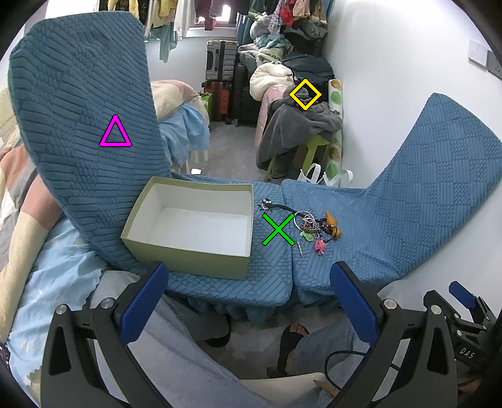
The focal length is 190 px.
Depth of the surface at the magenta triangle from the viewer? Approx. 28.3 cm
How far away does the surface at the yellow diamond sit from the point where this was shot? Approx. 88.2 cm
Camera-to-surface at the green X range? Approx. 48.1 cm
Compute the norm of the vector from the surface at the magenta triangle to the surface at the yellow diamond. Approx. 93.9 cm
